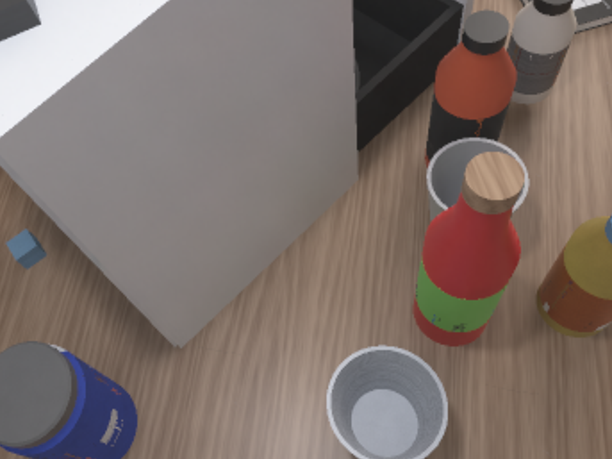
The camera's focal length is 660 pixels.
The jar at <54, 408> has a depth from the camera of 42.2 cm.
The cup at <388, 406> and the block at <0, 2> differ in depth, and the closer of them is the block.
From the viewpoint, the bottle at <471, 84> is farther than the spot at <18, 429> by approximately 8.5 cm.
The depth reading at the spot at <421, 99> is 67.0 cm.
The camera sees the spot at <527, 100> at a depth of 65.2 cm.
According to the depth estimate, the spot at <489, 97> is 50.9 cm from the camera.
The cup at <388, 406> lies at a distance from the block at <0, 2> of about 41.0 cm.
